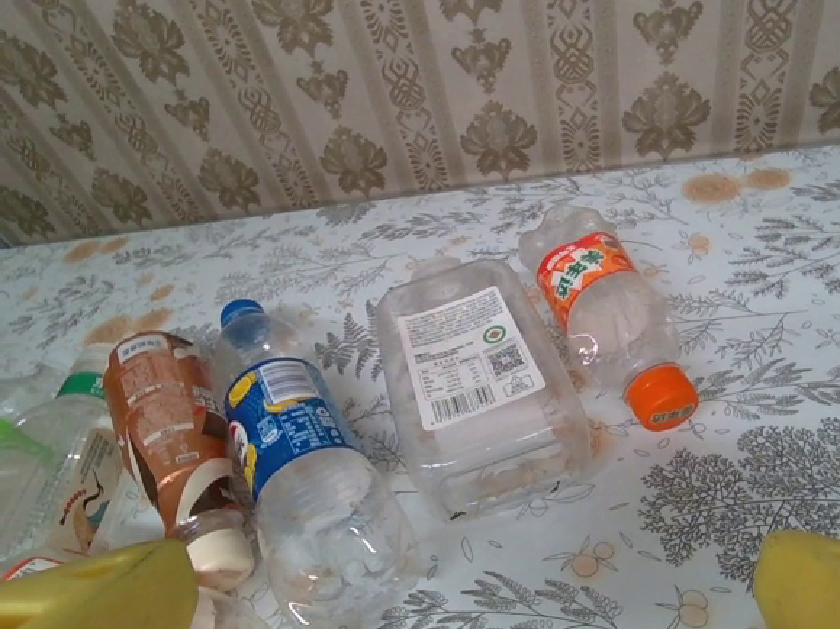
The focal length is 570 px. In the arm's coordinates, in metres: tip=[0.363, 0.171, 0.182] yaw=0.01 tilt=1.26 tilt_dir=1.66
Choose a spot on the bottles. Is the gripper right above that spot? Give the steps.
Bottles: pixel (479, 377)
Spot straight below the gripper: below the image
Offset right in the image ≈ -0.021 m
Offset up in the image ≈ 0.146 m
Image right, in the arm's axes = (cos(yaw), sin(yaw)) = (cos(0.01), sin(0.01)) = (1.000, 0.010)
Image up, in the arm's axes = (-sin(yaw), cos(yaw)) = (-0.010, 1.000)
Move = offset right × image right + offset up × image up = -0.021 × (1.000, 0.010) + 0.146 × (-0.010, 1.000) = (-0.022, 0.146) m
Goal = tip + move = (0.363, 0.171) + (-0.022, 0.146) = (0.341, 0.317) m
Length of the move = √((-0.022)² + 0.146²) = 0.148 m
Lined up (within 0.02 m)? 0.148 ≥ 0.02, so no
